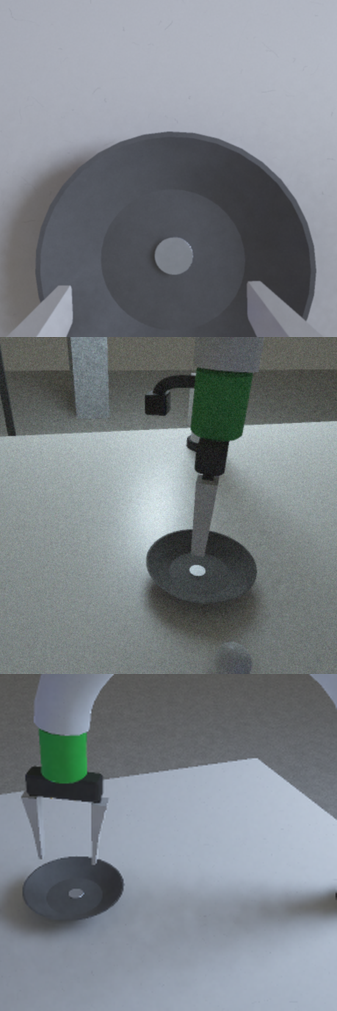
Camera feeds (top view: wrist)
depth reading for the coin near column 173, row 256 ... 0.235 metres
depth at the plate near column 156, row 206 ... 0.235 metres
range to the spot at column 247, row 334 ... 0.231 metres
